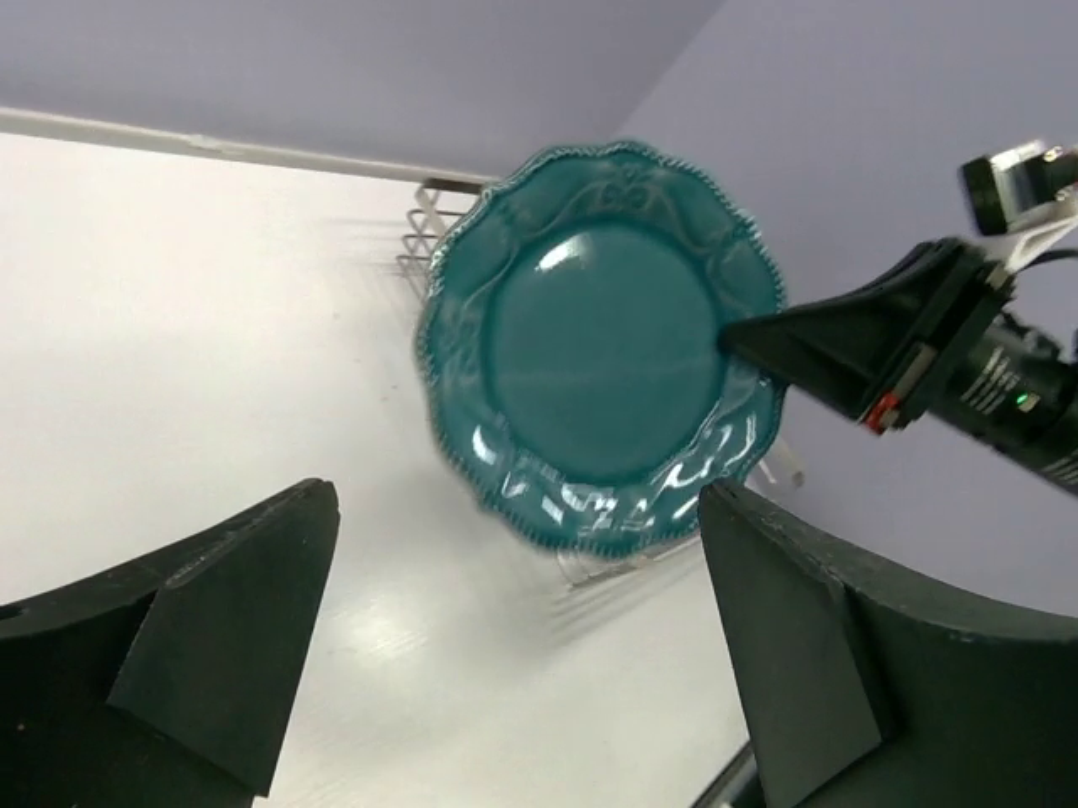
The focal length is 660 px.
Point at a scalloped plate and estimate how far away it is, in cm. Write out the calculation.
Location: (590, 404)
Edges: (470, 483), (736, 208)
Size in pixels = √((736 - 470)² + (483 - 208)²) = 383 px
True size ≈ 19.6 cm
Depth = focal length × true size / size in pixels = 660 × 19.6 / 383 = 33.8 cm
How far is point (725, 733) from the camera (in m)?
0.583
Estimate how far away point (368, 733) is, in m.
0.411
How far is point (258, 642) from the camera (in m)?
0.110
